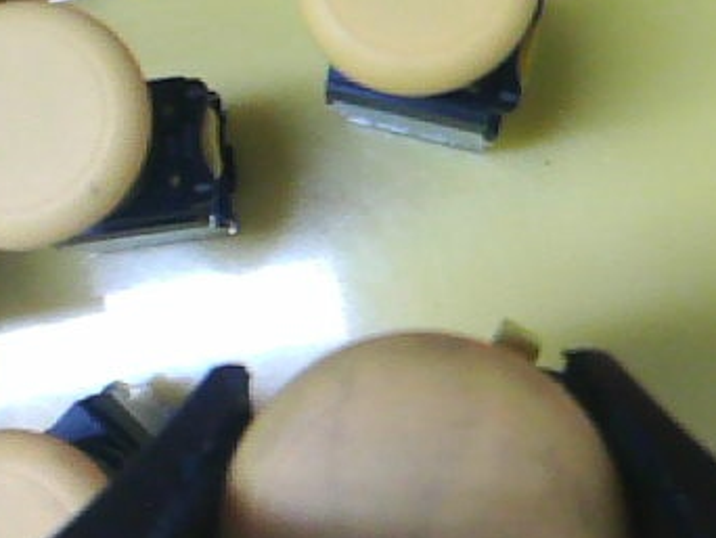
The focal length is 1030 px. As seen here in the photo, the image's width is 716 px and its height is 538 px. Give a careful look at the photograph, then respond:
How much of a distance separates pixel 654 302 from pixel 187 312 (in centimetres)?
10.2

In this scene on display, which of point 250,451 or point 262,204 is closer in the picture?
point 250,451

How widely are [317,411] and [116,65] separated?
0.085 meters

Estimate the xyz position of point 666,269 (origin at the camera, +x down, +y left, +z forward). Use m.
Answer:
(0.000, -0.067, 0.223)

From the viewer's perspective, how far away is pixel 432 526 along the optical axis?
0.086m

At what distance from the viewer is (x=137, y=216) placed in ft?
0.641

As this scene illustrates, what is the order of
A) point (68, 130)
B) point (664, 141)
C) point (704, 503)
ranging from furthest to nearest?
point (664, 141) > point (68, 130) > point (704, 503)

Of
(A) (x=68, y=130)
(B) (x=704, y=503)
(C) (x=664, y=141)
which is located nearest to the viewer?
(B) (x=704, y=503)

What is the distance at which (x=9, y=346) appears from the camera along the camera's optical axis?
0.774 ft

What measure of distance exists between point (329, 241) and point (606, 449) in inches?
5.58

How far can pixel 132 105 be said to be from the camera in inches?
6.21

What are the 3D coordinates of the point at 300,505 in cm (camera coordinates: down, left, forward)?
(1.9, 0.5, 8.9)

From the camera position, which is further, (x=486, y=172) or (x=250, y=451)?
(x=486, y=172)

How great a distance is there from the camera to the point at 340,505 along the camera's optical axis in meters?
0.088

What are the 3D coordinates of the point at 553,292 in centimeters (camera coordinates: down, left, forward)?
(0.5, -4.3, 22.5)

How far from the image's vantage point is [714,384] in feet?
0.722

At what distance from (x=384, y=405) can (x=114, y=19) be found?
17.2 cm

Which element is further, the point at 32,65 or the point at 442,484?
the point at 32,65

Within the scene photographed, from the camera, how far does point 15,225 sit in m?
0.158

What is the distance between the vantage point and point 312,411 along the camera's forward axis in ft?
0.307

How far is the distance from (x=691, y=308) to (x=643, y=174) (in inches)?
1.20

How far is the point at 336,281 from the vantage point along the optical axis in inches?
9.04

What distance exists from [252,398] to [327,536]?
0.023 m
